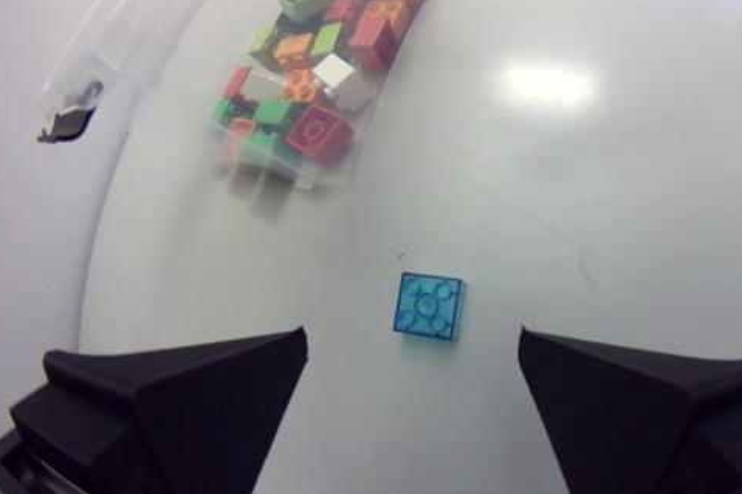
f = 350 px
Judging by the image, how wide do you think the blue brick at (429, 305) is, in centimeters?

3.3 cm

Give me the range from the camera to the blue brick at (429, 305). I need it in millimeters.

It's 176 mm away.

